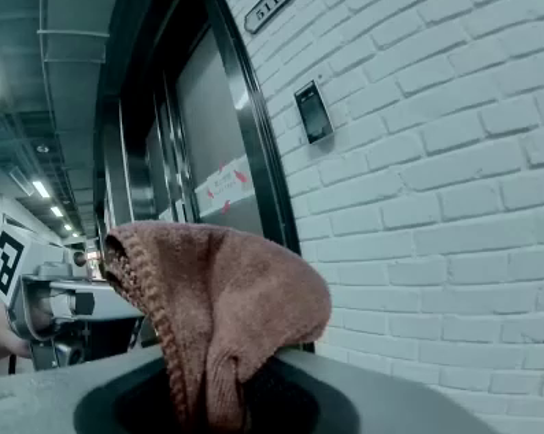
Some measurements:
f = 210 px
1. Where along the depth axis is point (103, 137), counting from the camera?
78.0 inches
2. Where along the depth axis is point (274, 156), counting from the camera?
24.6 inches
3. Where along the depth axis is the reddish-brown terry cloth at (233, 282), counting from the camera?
3.1 inches
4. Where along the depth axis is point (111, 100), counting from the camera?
79.7 inches
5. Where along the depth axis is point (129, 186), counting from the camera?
75.6 inches
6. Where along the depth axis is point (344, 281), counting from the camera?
21.0 inches
